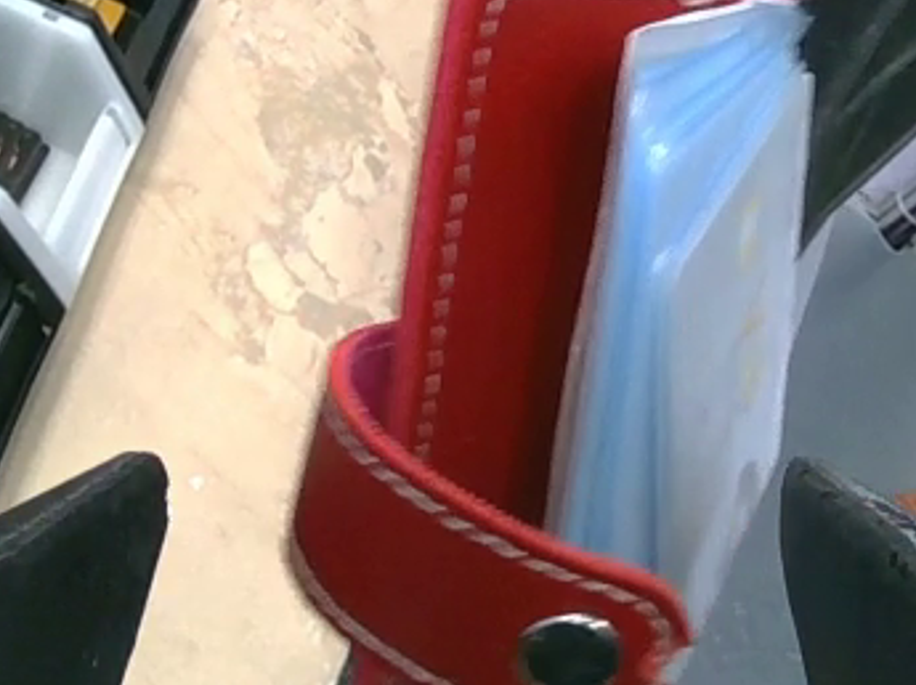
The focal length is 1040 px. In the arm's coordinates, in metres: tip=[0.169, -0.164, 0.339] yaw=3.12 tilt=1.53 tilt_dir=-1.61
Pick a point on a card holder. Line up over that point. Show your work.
Card holder: pixel (479, 617)
Where the gripper would land: (473, 480)
Gap right in the picture ≈ -0.016 m
Gap up in the picture ≈ -0.037 m
Picture right, in the arm's axes = (cos(yaw), sin(yaw)) = (cos(3.12), sin(3.12)) = (-1.000, 0.022)
Picture up, in the arm's axes = (-sin(yaw), cos(yaw)) = (-0.022, -1.000)
Move = gap right × picture right + gap up × picture up = -0.016 × (-1.000, 0.022) + (-0.037) × (-0.022, -1.000) = (0.017, 0.037) m
Goal = tip + move = (0.169, -0.164) + (0.017, 0.037) = (0.186, -0.127) m
Distance to move = √(0.017² + 0.037²) = 0.041 m
Lined up before the move (within 0.02 m)? 0.041 ≥ 0.02, so no
